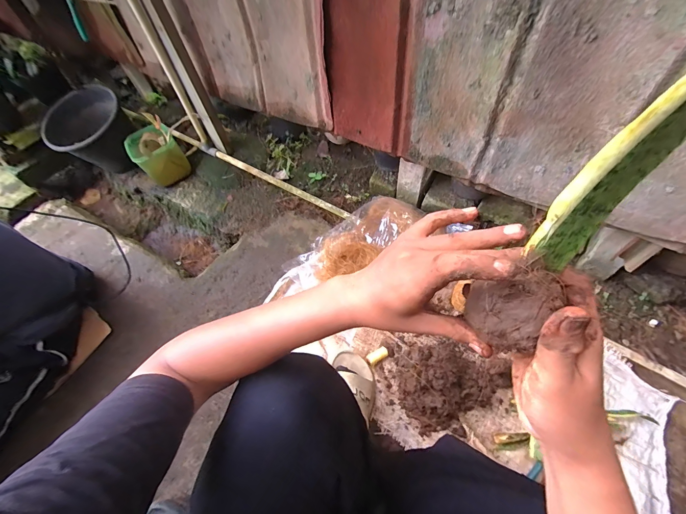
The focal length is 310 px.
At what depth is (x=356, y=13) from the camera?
592 millimetres

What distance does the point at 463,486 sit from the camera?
443mm

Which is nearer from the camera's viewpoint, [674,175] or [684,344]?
[674,175]

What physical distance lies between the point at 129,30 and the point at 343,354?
4.316 feet

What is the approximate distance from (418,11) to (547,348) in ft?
1.918

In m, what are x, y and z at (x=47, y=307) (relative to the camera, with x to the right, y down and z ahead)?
(-0.670, 0.114, 0.694)

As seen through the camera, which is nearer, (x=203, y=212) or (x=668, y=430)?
(x=668, y=430)

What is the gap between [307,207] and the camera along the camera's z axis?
1.049 metres

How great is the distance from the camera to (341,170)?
3.747 feet

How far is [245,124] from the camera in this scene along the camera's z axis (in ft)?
4.262

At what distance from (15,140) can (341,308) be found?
1.403 metres

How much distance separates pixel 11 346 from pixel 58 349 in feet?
0.276

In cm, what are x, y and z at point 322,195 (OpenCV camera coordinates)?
(-7.1, -21.8, 108.7)

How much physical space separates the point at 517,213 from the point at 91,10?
154.7 centimetres

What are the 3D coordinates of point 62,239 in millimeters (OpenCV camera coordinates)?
(-913, -57, 998)

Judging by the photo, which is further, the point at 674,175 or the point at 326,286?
the point at 674,175

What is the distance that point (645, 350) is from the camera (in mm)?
724

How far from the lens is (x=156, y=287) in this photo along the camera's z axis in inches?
36.89

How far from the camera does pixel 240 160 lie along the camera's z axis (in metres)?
1.128

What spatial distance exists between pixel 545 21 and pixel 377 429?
2.614ft

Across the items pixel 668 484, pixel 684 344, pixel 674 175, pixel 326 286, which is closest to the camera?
pixel 326 286

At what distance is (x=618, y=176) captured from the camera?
15.5 centimetres

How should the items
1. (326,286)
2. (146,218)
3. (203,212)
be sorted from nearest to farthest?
(326,286), (203,212), (146,218)
